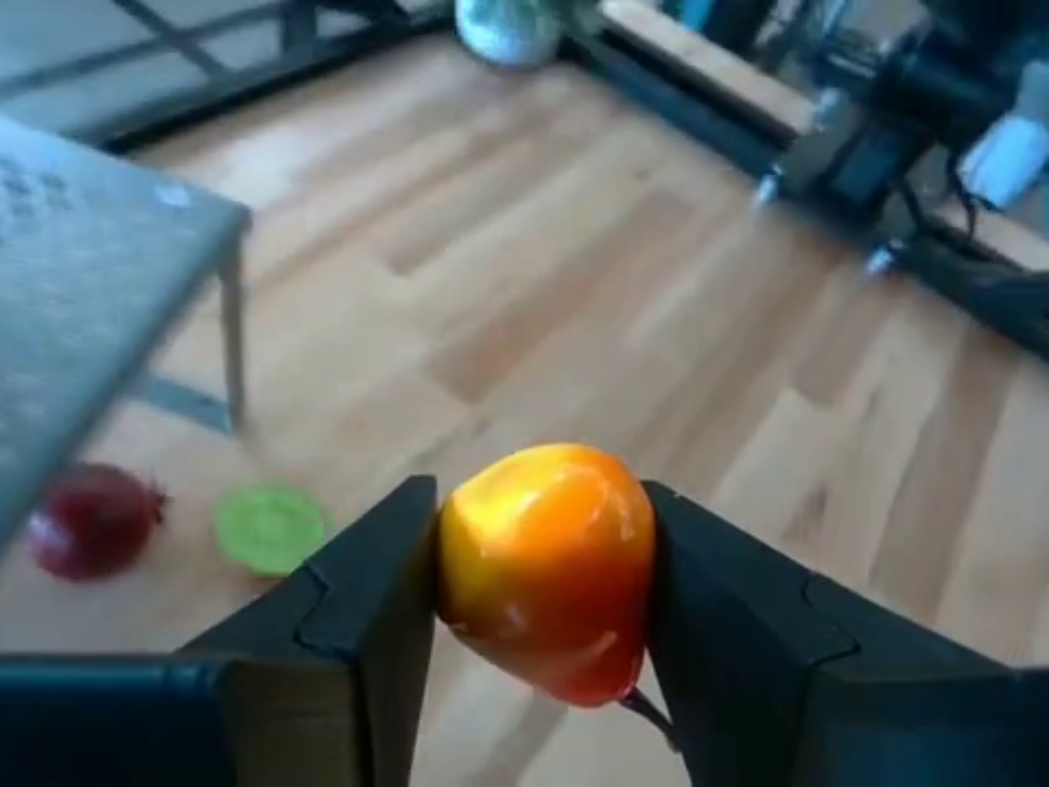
Of the maroon fruit at <92, 525> and the small orange fruit at <545, 562>, the more remote from the camera is the maroon fruit.
The width of the small orange fruit at <545, 562> is 1.0 inches.
Going straight from the maroon fruit at <92, 525> to the small orange fruit at <545, 562> covers 9.8 inches.
